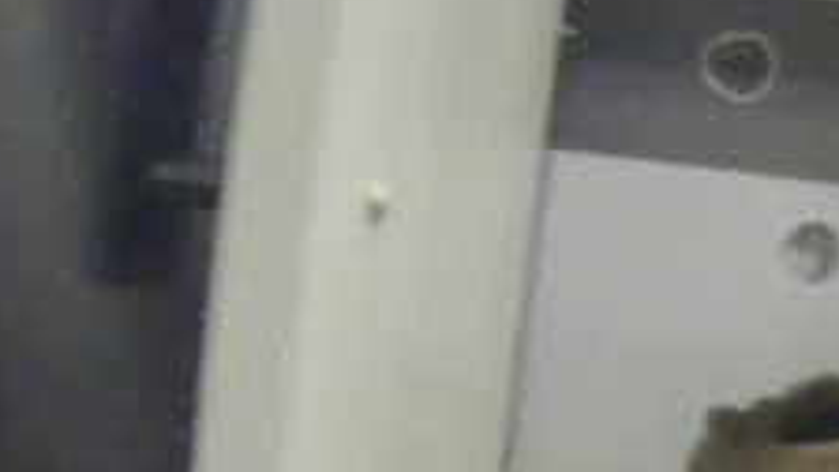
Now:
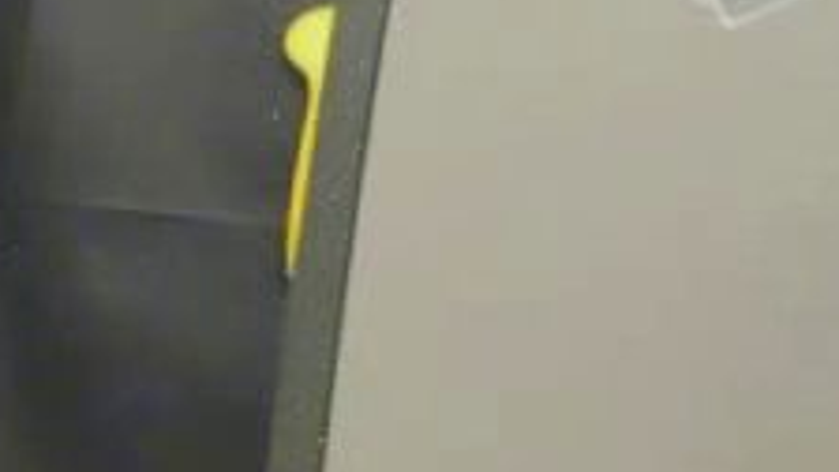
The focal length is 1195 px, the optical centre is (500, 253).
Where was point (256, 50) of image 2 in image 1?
hidden
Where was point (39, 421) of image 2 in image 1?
[152, 354]
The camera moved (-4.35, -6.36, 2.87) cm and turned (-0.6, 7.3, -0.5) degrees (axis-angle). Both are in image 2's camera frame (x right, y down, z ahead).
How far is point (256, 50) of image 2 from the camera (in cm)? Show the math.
In image 1: hidden, so can't triangulate
Depth by eye ≈ 90.5 cm
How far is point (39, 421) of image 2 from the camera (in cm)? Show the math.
In image 1: (152, 354)
Lens distortion: too large to triangulate
Depth by eye ≈ 83.6 cm
